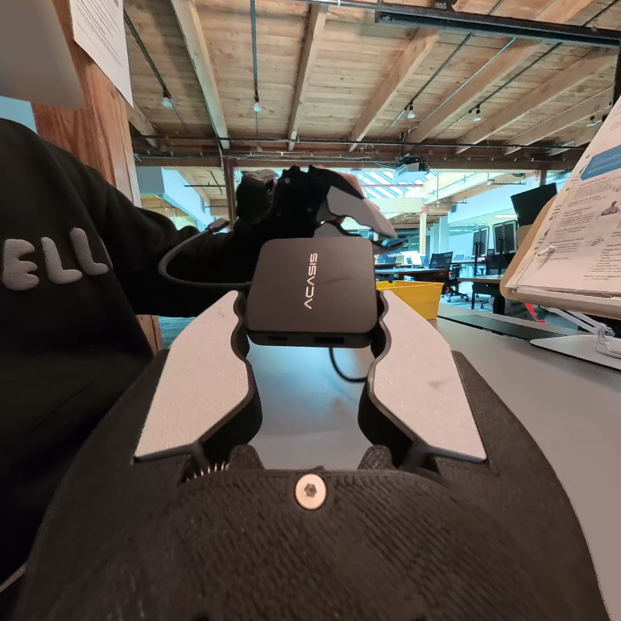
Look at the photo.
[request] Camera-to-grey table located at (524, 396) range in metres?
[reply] ~0.317 m.
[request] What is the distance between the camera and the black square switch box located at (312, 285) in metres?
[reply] ~0.123 m.
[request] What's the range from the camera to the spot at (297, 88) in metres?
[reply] ~3.664 m.
